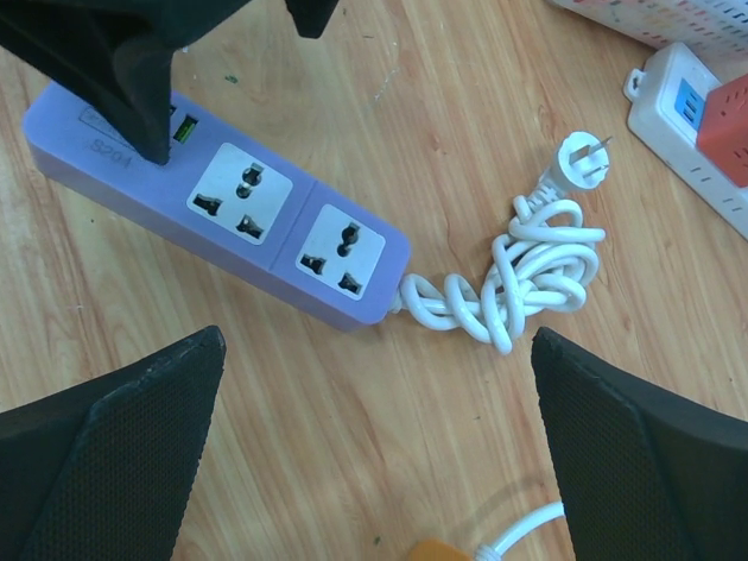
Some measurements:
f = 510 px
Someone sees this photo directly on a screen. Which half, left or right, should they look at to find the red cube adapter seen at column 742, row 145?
Right
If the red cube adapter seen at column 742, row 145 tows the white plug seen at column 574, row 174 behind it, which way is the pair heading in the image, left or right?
Right
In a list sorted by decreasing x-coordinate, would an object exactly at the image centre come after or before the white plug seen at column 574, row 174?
After
